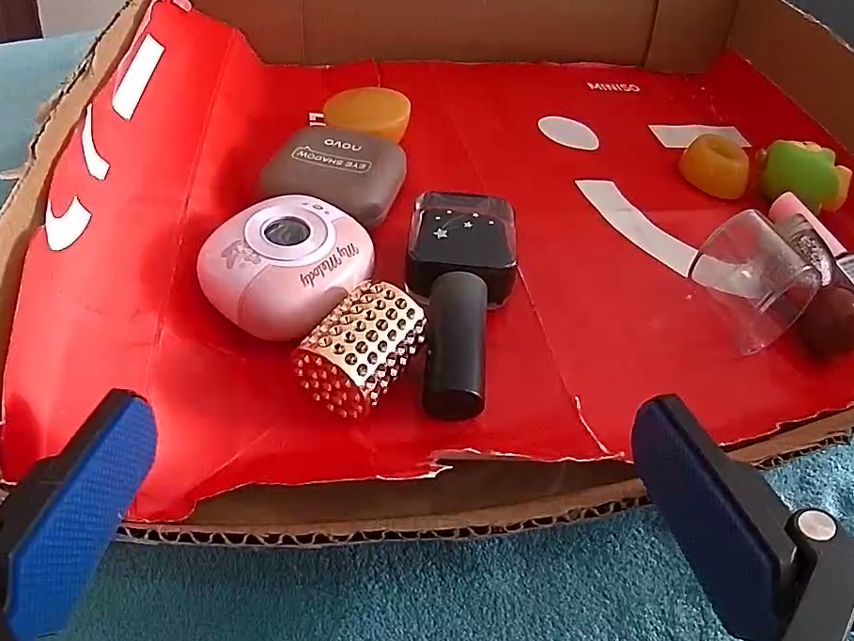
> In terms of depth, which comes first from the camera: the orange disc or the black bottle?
the black bottle
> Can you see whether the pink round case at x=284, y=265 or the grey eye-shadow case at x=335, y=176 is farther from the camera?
the grey eye-shadow case
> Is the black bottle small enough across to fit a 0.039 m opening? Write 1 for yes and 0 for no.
1
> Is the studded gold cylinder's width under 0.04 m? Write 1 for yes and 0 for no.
1
